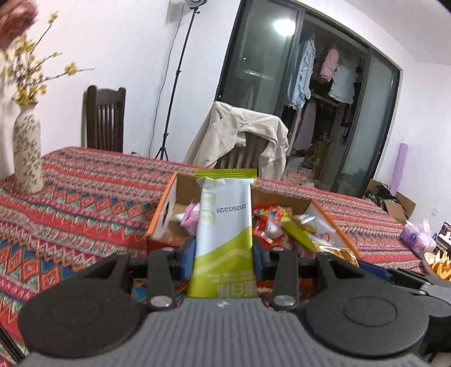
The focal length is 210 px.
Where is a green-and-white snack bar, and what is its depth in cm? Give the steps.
Location: (224, 223)
Endpoints: (196, 234), (251, 235)
Size in the image = √((251 - 196)² + (235 - 234)²) = 55 px
Physical size ≈ 3.7 cm
Depth = focal length × physical size / size in the image = 210 × 3.7 / 55 = 14.1 cm
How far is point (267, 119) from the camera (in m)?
1.213
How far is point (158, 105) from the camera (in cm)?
163.4
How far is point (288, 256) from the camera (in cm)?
9.4
